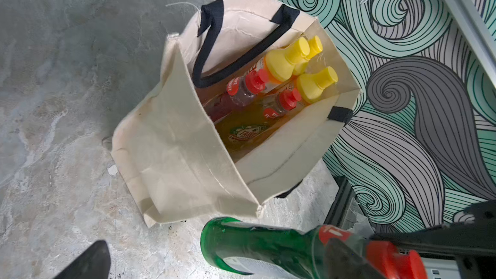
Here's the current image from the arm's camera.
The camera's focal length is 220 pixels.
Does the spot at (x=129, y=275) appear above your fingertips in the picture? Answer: no
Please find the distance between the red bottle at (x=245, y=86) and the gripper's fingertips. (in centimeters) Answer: about 24.6 cm
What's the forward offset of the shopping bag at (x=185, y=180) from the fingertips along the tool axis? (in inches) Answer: about 4.6 in
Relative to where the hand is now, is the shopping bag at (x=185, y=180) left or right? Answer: left
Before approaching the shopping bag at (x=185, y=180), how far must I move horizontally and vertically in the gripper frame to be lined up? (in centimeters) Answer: left: 3.3 cm and down: 6.6 cm
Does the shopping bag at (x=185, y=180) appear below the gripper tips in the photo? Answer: no
